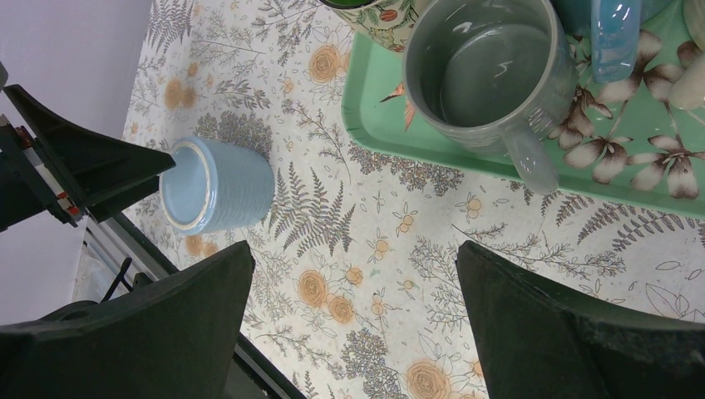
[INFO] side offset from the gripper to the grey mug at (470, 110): right 0.09 m
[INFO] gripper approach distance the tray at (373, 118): 0.20 m
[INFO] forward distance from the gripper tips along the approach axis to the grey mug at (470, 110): 0.16 m
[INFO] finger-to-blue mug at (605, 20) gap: 0.15 m
